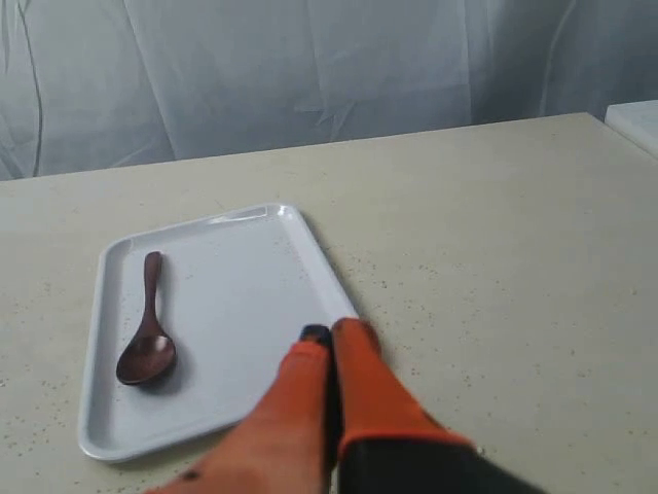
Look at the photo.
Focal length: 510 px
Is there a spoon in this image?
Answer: Yes.
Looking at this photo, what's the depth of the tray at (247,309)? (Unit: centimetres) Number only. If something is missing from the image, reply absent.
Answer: 41.7
